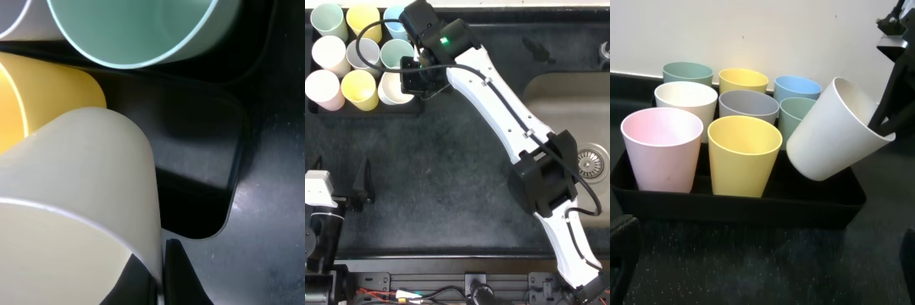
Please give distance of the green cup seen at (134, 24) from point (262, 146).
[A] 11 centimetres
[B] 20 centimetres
A
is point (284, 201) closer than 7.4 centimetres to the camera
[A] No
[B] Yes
A
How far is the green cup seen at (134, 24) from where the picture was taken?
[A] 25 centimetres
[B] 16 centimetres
B
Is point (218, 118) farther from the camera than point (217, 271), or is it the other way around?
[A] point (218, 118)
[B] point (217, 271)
B
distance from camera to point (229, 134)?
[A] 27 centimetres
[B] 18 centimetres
B
